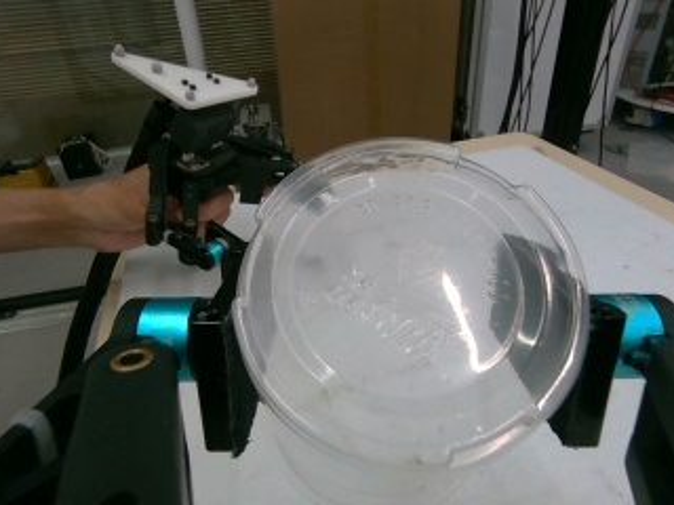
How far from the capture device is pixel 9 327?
4.143ft

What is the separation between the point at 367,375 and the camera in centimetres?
7.7

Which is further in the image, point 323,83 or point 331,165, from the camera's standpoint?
point 323,83

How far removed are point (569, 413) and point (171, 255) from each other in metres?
0.416

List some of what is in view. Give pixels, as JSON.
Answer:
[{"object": "clear plastic cup", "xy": [411, 306]}]

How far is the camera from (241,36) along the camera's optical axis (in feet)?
6.695

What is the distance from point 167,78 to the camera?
0.960ft

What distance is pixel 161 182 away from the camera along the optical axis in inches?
11.86

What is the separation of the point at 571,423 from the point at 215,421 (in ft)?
0.221

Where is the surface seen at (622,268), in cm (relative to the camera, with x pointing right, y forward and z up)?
(23.6, 37.6, -1.3)

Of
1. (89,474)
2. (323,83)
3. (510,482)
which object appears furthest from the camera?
(323,83)

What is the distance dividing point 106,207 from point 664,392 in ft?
1.180

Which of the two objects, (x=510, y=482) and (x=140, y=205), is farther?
(x=140, y=205)

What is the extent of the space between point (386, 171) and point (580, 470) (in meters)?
0.226

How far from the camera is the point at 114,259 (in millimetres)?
446

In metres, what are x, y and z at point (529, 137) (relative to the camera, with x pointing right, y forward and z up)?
(0.292, 0.692, 0.174)

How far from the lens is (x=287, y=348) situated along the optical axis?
0.257 ft

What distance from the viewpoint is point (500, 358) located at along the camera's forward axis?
0.078 meters
